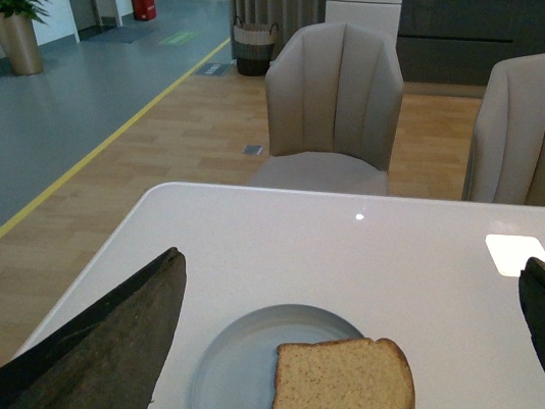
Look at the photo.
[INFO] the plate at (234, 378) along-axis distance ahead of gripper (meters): 0.201
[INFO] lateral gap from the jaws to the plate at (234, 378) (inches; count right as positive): -3.8
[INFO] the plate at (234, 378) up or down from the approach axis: down
